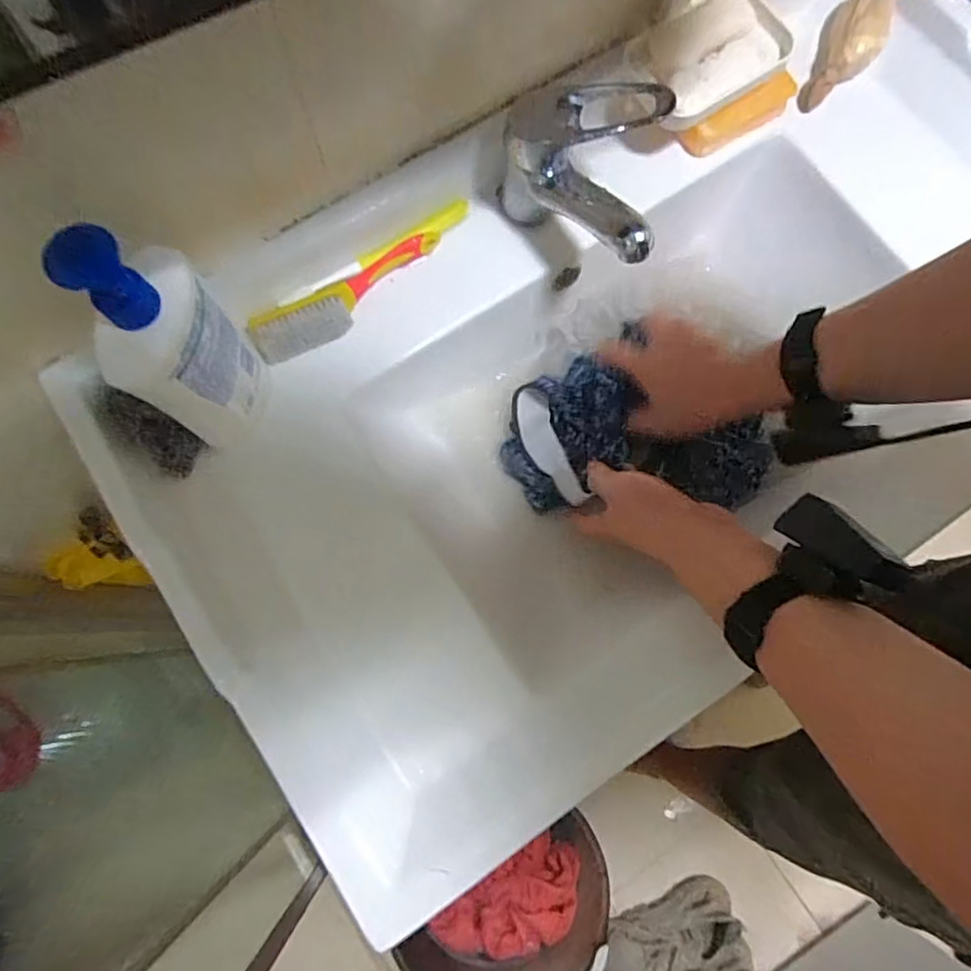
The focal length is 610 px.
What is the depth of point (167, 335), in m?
0.361
